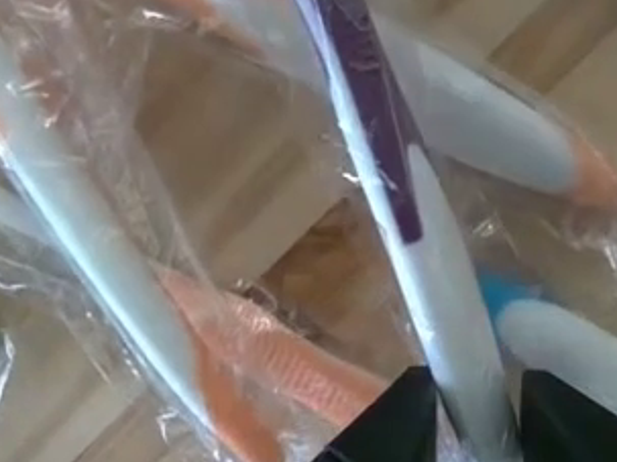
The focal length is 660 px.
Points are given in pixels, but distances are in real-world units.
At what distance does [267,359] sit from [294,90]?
4.4 centimetres

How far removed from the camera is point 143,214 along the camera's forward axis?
113 mm

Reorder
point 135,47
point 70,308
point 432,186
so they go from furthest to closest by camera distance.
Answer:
point 70,308
point 135,47
point 432,186

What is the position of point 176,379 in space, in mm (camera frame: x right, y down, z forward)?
(-21, 25, 111)

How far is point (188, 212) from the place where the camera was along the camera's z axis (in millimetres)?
114

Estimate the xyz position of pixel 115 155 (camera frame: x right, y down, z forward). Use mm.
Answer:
(-30, -12, 113)

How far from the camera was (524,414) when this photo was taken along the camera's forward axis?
0.284ft

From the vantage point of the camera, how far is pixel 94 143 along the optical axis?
0.378 feet

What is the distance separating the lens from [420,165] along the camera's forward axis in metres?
0.090

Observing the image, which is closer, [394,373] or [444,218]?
[444,218]

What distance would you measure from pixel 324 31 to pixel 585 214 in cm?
5.0

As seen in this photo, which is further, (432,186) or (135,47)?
(135,47)

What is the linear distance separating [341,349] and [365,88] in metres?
0.047

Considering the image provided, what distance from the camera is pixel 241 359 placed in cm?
11.4

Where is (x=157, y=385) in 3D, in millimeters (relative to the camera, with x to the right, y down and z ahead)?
(-28, 30, 129)

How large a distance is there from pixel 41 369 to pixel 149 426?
0.075ft

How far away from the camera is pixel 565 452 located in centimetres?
7.1

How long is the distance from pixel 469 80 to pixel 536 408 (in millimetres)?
50

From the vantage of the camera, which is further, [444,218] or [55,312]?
[55,312]

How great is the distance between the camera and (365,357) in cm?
11.5

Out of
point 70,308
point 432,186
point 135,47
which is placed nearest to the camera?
point 432,186

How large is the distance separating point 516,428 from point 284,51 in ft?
0.215

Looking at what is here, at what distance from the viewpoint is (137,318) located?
10.9cm
